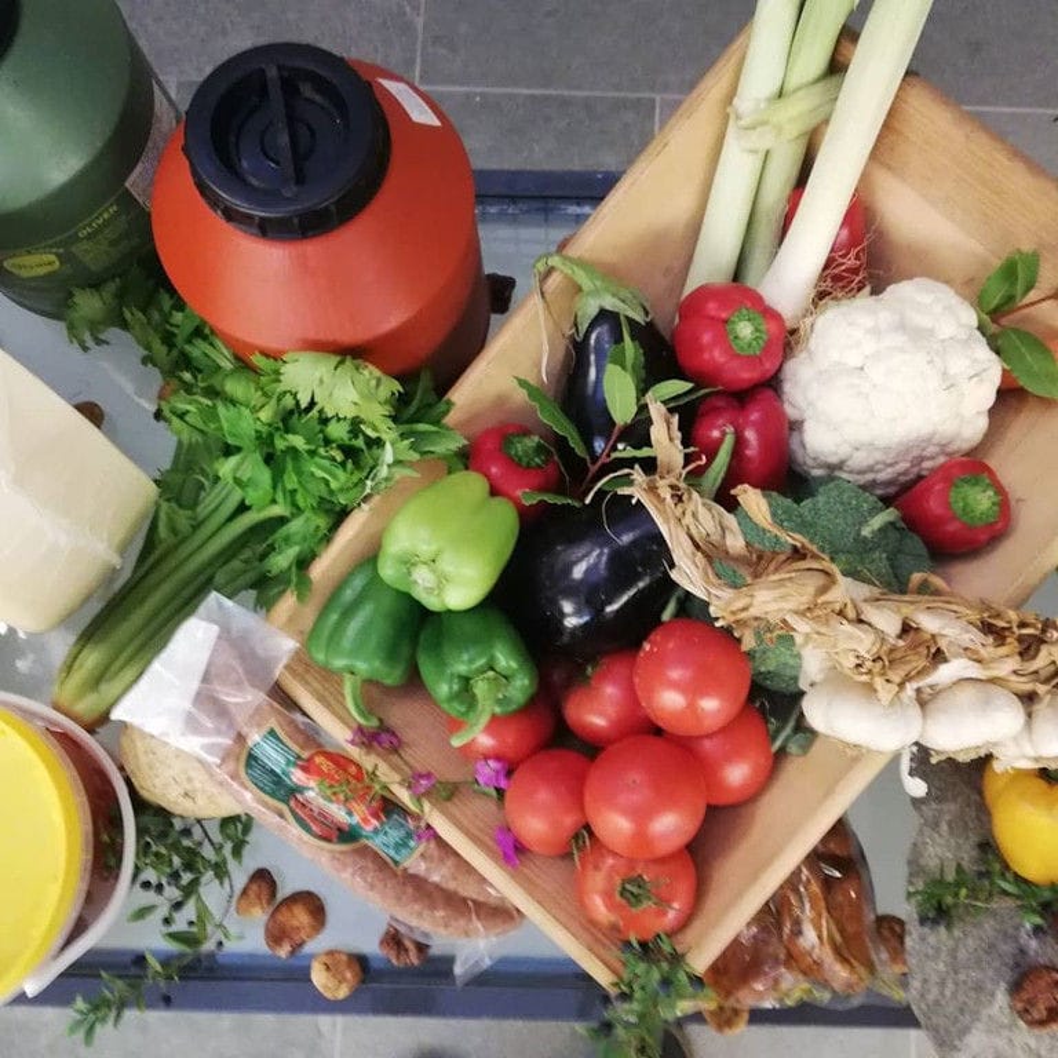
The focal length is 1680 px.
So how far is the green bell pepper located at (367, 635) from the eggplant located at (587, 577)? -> 0.156 meters
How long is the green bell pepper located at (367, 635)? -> 0.115 meters
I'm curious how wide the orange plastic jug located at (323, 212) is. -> 0.237 meters
